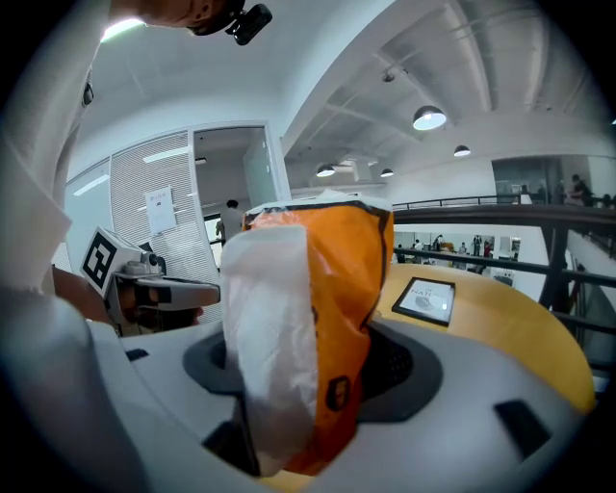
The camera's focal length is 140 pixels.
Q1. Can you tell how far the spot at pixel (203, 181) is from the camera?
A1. 2842 mm.

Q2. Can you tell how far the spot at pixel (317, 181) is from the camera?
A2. 4589 mm.

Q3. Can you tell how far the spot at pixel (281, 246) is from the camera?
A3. 66 mm.

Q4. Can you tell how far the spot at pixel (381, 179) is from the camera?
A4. 5275 mm.

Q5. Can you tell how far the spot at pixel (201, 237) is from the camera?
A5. 1327 mm.

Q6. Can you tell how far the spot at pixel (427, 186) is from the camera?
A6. 3866 mm.

